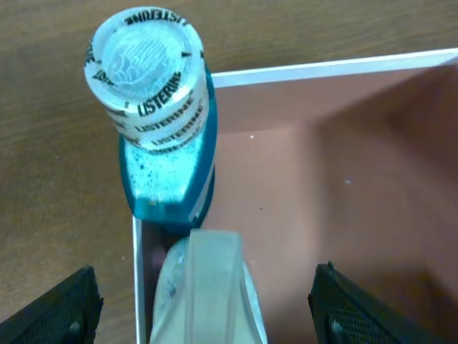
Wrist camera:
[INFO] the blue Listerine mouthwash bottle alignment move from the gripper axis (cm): 1.4 to the left, then 6.0 up
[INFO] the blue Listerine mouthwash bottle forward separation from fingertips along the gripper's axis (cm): 1.0
